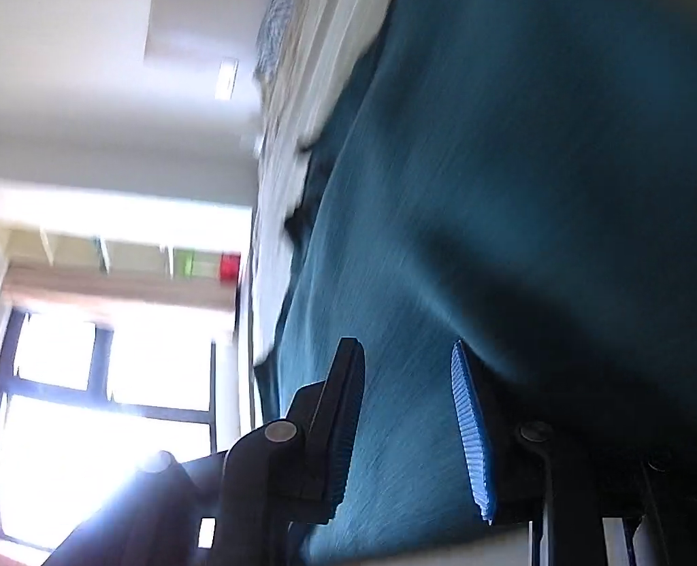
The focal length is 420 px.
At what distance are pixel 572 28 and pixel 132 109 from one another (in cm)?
252.9

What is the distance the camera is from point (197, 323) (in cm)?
266.3

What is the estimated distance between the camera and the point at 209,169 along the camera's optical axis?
2.33m

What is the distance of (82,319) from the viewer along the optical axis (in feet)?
8.48

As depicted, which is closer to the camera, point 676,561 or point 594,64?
point 676,561

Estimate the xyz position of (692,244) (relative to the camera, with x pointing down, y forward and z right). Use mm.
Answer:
(-7, 71, 75)

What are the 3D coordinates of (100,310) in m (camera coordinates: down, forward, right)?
(0.211, 2.532, -1.686)

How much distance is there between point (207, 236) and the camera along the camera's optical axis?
2390mm

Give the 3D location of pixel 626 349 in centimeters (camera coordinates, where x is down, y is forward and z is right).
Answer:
(1.7, 8.3, 6.4)

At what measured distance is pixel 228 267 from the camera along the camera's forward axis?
2673mm

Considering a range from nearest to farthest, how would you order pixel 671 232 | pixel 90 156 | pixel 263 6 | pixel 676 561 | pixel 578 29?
pixel 676 561 → pixel 671 232 → pixel 578 29 → pixel 263 6 → pixel 90 156

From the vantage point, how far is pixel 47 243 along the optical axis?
8.095ft

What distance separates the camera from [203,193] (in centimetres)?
225.2

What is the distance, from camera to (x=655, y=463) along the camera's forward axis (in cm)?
6.6

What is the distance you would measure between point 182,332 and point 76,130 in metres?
1.48

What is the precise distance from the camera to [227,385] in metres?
2.62

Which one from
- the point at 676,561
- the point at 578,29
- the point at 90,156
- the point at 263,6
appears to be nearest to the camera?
the point at 676,561

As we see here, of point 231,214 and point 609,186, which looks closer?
point 609,186

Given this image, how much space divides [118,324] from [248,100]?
1.73 metres

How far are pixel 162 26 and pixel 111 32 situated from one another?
15.51 inches

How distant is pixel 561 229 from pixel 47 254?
328.0 centimetres

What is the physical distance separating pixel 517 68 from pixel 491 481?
127 millimetres

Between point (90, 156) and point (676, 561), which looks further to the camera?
point (90, 156)
